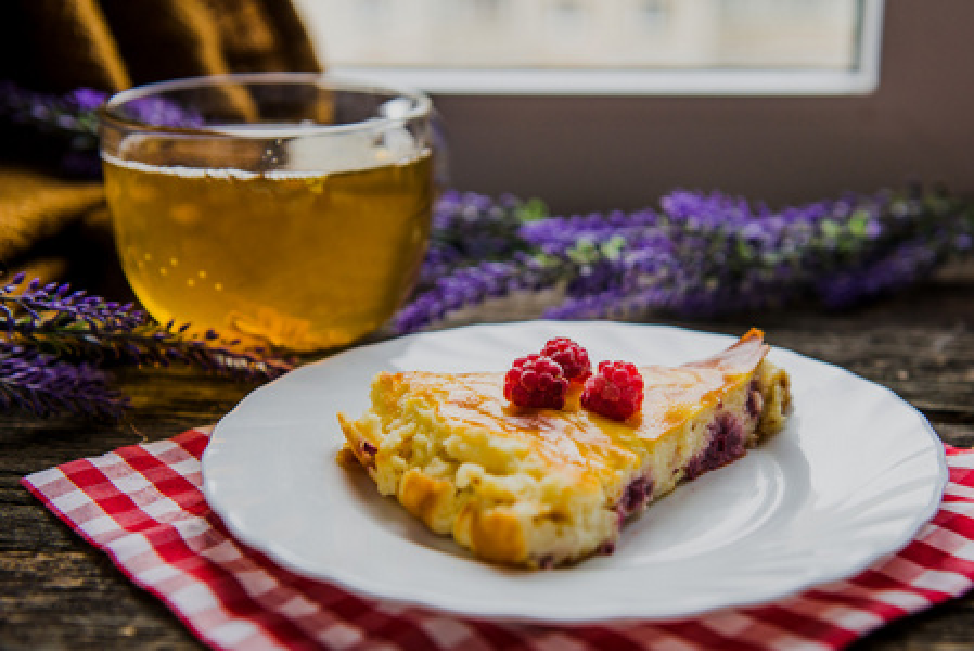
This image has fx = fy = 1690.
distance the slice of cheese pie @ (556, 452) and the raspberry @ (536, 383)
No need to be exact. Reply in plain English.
Measured point to point, the slice of cheese pie @ (556, 452) and the raspberry @ (536, 383) are 3 centimetres apart.
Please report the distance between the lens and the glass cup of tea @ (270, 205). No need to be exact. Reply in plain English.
Along the camera's viewing axis, the glass cup of tea @ (270, 205) is 52 centimetres out.
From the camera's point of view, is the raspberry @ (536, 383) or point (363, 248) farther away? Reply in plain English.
Comparing how far point (363, 248) and the raspberry @ (536, 383) are from the camera, the farther is point (363, 248).
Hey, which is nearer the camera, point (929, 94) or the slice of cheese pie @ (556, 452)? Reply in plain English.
Between point (929, 94) and the slice of cheese pie @ (556, 452), the one closer to the camera is the slice of cheese pie @ (556, 452).
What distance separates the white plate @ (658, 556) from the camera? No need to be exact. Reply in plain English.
The white plate @ (658, 556) lies at roughly 43 centimetres from the camera.
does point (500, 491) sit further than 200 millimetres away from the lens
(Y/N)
Y
